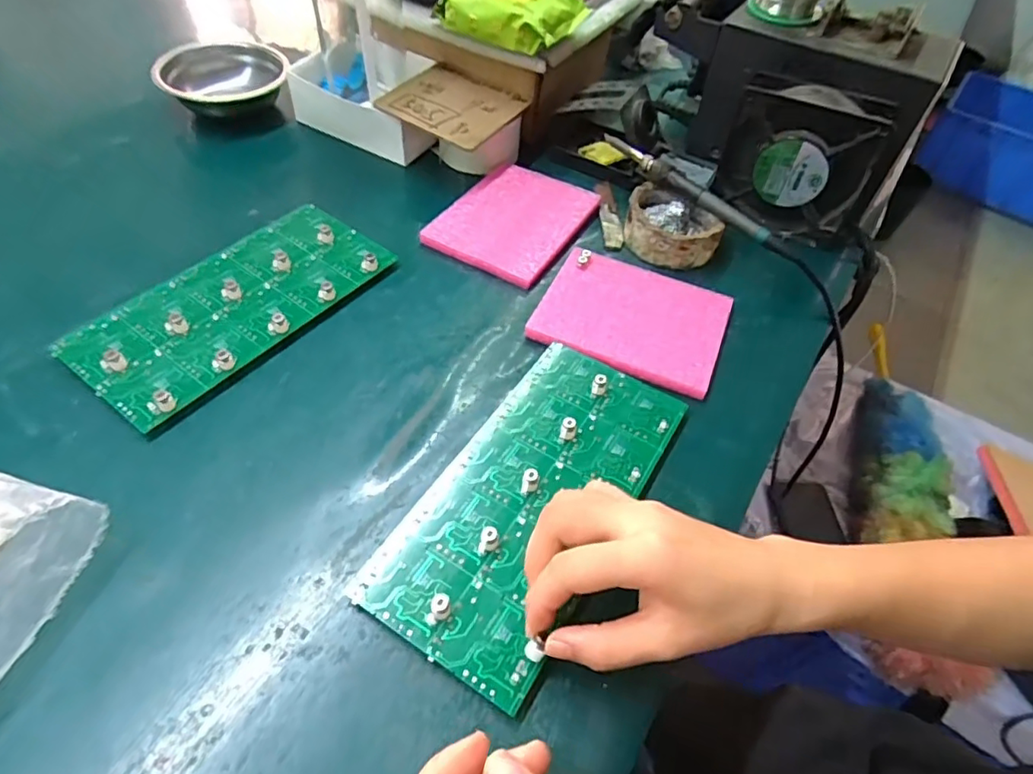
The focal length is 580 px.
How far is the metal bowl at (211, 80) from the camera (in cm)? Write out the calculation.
Opposite edges: (151, 79), (286, 79)
Actual span ≈ 13.9 cm
Span in pixels = 286 - 151 = 135 px
Depth = focal length · actual span / span in pixels = 580 · 13.9 / 135 = 59.7 cm
